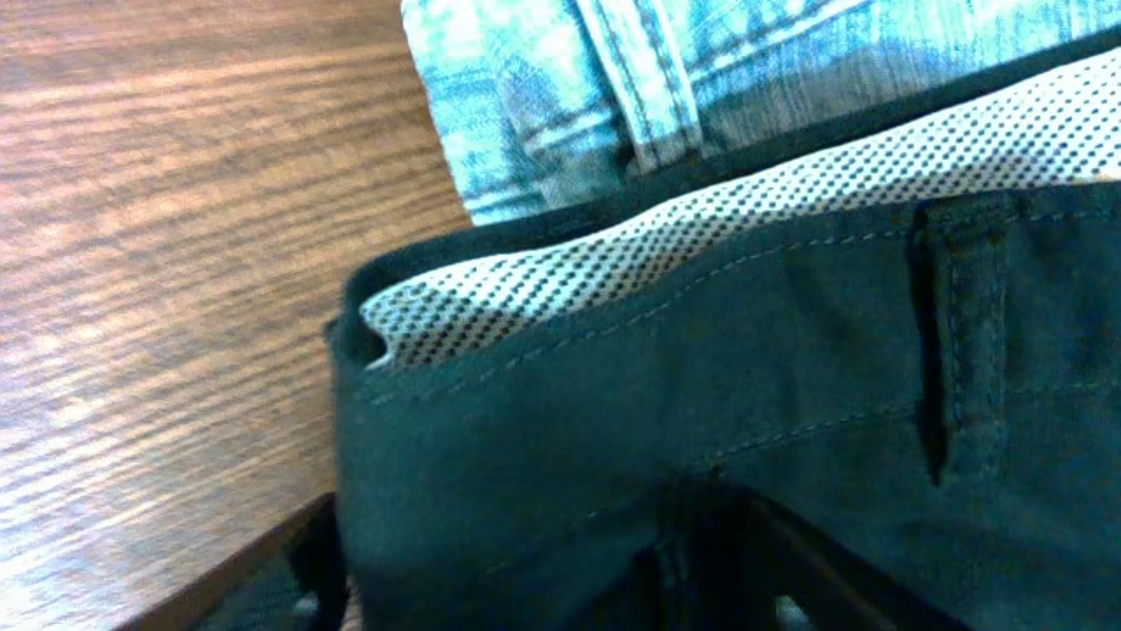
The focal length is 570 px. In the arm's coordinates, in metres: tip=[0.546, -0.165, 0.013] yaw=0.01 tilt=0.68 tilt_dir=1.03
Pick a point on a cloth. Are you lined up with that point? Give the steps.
Cloth: at (589, 90)
Where the gripper would land if lowered vertically: (553, 522)
Gap right in the image ≈ -0.003 m
Gap up in the image ≈ 0.065 m
Image right, in the arm's axes = (cos(yaw), sin(yaw)) = (cos(0.01), sin(0.01)) = (1.000, 0.010)
Image up, in the arm's axes = (-sin(yaw), cos(yaw)) = (-0.010, 1.000)
Move = gap right × image right + gap up × image up = -0.003 × (1.000, 0.010) + 0.065 × (-0.010, 1.000) = (-0.004, 0.065) m
Target = tip + move = (0.546, -0.165) + (-0.004, 0.065) = (0.542, -0.100) m
Distance to move = √((-0.004)² + 0.065²) = 0.065 m
Lined up (within 0.02 m)? 0.065 ≥ 0.02, so no
